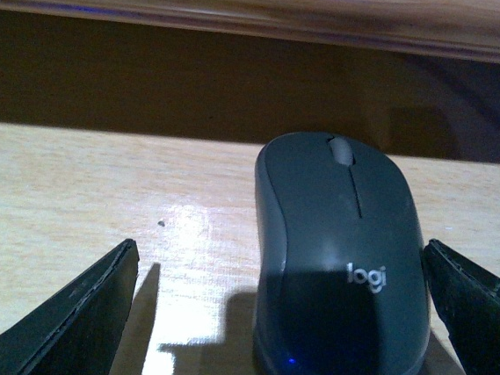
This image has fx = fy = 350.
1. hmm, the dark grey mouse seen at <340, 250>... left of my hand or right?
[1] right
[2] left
[1] right
